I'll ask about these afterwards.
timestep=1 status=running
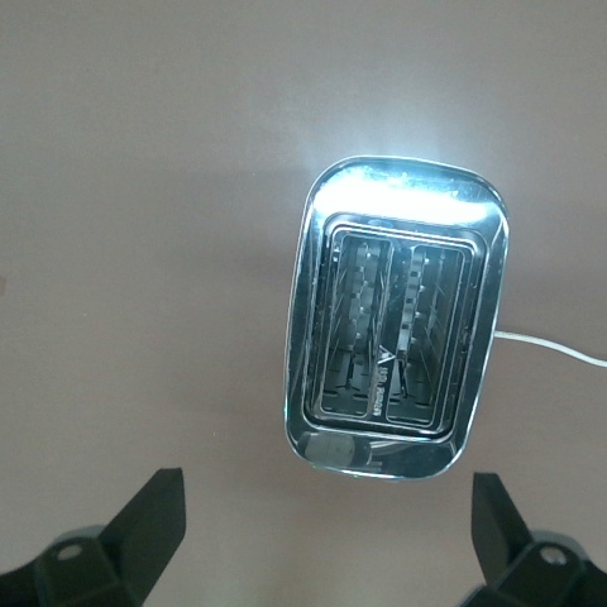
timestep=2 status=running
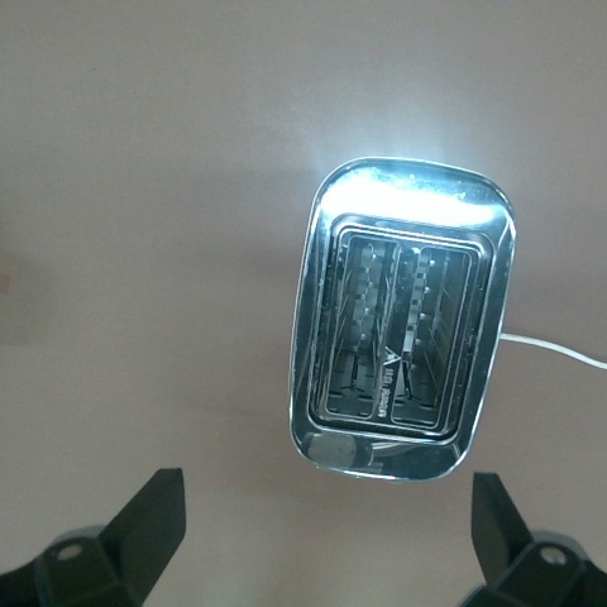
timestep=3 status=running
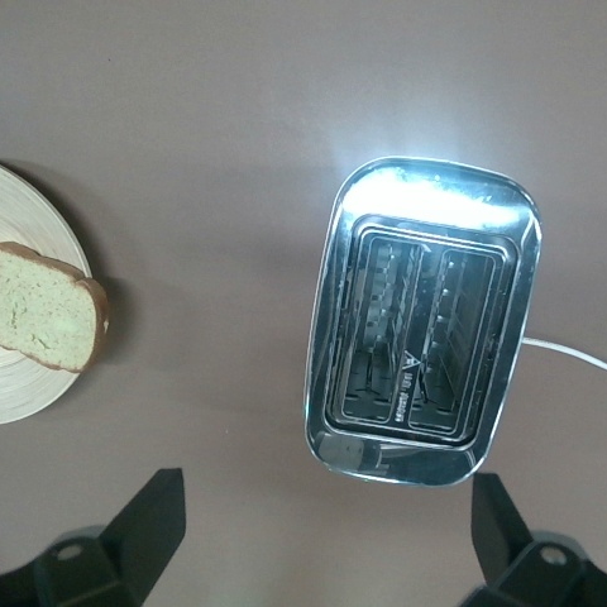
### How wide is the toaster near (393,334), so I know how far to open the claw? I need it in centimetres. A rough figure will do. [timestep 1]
16 centimetres

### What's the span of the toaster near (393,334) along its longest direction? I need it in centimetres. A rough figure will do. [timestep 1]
25 centimetres

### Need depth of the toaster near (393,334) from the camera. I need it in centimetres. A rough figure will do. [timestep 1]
37 centimetres

